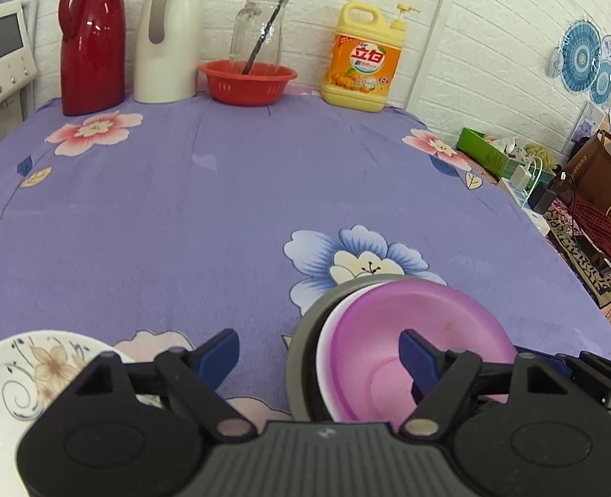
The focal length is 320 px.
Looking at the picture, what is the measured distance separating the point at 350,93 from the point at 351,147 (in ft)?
0.77

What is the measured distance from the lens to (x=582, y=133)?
0.92 metres

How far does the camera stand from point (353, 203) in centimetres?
33.6

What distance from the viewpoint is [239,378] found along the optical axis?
17.4 cm

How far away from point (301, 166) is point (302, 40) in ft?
1.41

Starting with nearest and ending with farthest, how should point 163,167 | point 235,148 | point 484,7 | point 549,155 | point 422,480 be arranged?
point 422,480
point 163,167
point 235,148
point 484,7
point 549,155

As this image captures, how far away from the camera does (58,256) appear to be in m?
0.21

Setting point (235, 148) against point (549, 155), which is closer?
point (235, 148)

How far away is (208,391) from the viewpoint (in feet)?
0.24

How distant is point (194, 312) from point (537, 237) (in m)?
0.44

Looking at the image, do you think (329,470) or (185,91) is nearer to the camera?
(329,470)

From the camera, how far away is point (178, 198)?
0.29 meters

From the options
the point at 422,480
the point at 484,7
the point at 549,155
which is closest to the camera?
the point at 422,480

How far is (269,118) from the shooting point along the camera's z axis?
0.50 metres

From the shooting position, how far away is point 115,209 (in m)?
0.26

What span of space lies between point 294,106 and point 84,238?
0.46 m

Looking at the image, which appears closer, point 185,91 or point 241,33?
point 241,33

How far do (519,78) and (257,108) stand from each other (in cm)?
83.4

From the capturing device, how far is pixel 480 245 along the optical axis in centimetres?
32.6

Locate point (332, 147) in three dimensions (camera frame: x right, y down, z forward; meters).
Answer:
(0.036, -0.144, 0.441)

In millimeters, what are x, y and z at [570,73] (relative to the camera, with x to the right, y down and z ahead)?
(938, -653, 721)

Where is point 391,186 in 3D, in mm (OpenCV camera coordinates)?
(107, -78, 385)

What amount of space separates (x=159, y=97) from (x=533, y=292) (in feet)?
2.08
